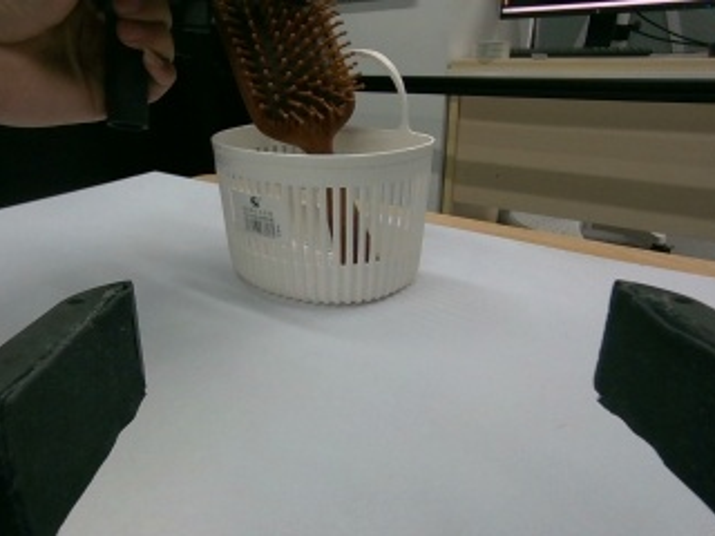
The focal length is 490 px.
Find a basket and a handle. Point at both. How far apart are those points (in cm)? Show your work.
Basket: pixel (325, 211), depth ≈ 29.4 cm
Handle: pixel (126, 77), depth ≈ 28.3 cm
Offset across the image ≈ 14.0 cm
Depth offset = 29.4 - 28.3 = 1.1 cm
Distance = sqrt(offset across the image^2 + depth offset^2) = sqrt(14.0^2 + 1.1^2) = 14.0 cm
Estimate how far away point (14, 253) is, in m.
0.426
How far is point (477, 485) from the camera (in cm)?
18.9
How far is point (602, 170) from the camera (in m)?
1.281
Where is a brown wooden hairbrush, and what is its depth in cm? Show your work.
Location: (289, 56)
Edges: (241, 88), (344, 52)
Size in pixels = sqrt((344 - 241)^2 + (88 - 52)^2) = 109 px
Physical size ≈ 7.5 cm
Depth = focal length * physical size / size in pixels = 490 * 7.5 / 109 = 33.7 cm
